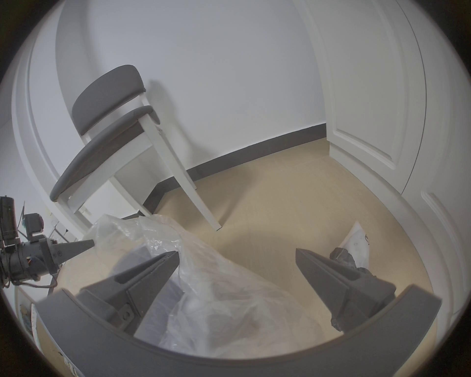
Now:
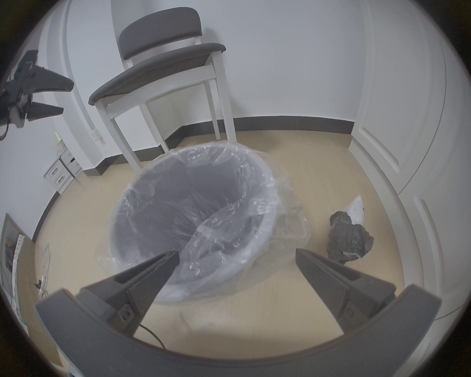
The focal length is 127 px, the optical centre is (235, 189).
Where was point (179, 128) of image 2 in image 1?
[156, 187]
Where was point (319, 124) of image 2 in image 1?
[291, 139]
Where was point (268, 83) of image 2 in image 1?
[225, 117]
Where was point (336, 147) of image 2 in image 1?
[315, 158]
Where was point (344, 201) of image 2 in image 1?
[341, 225]
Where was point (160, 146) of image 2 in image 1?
[139, 212]
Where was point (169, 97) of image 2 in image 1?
[137, 159]
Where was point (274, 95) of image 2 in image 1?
[235, 128]
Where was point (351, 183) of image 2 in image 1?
[343, 197]
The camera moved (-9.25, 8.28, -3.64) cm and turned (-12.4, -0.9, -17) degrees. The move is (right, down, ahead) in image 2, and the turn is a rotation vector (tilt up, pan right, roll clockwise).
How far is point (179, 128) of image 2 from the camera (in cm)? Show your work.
In image 1: (156, 187)
Lens distortion: too large to triangulate
Depth by eye ≈ 81.8 cm
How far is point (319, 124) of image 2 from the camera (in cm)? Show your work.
In image 1: (291, 139)
Lens distortion: too large to triangulate
Depth by eye ≈ 65.4 cm
